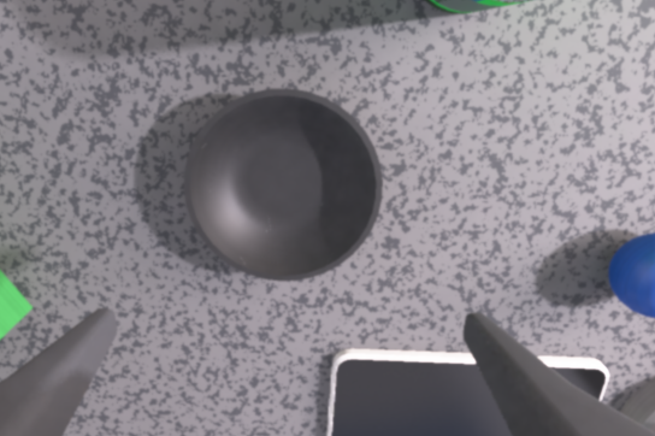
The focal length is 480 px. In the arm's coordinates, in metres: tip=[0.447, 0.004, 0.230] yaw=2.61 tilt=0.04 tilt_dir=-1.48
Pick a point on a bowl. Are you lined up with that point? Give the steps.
Bowl: pixel (283, 184)
Going straight down, the gripper lands at: (297, 180)
Offset right in the image ≈ -0.007 m
Offset up in the image ≈ -0.003 m
Image right, in the arm's axes = (cos(yaw), sin(yaw)) = (cos(2.61), sin(2.61)) = (-0.862, 0.507)
Image up, in the arm's axes = (-sin(yaw), cos(yaw)) = (-0.507, -0.862)
Move = offset right * image right + offset up * image up = -0.007 * (-0.862, 0.507) + (-0.003) * (-0.507, -0.862) = (0.008, -0.001) m
New position = tip + move = (0.447, 0.004) + (0.008, -0.001) = (0.455, 0.003) m
Distance to move = sqrt(0.008^2 + (-0.001)^2) = 0.008 m
Lined up (within 0.02 m)? 0.008 < 0.02, so yes
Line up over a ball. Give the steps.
Ball: pixel (648, 275)
Going straight down, the gripper lands at: (297, 180)
Offset right in the image ≈ 0.164 m
Offset up in the image ≈ -0.035 m
Image right, in the arm's axes = (cos(yaw), sin(yaw)) = (cos(2.61), sin(2.61)) = (-0.862, 0.507)
Image up, in the arm's axes = (-sin(yaw), cos(yaw)) = (-0.507, -0.862)
Move = offset right * image right + offset up * image up = 0.164 * (-0.862, 0.507) + (-0.035) * (-0.507, -0.862) = (-0.124, 0.113) m
New position = tip + move = (0.447, 0.004) + (-0.124, 0.113) = (0.323, 0.117) m
Distance to move = sqrt((-0.124)^2 + 0.113^2) = 0.168 m
Lined up before moving (within 0.02 m)? 0.168 >= 0.02, so no
